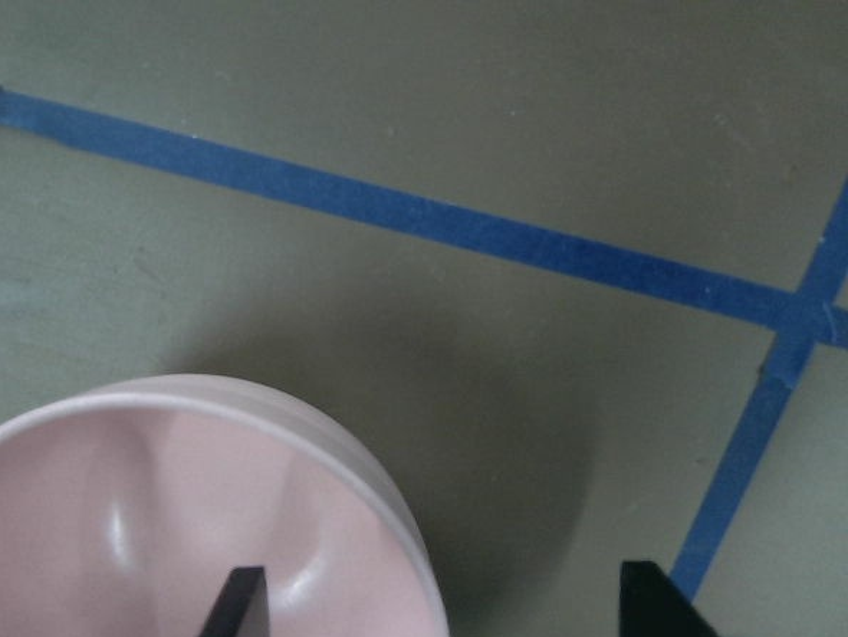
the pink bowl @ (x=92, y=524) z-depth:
18.5 cm.
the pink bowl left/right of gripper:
Left.
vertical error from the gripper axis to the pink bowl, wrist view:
Up 0.6 cm.
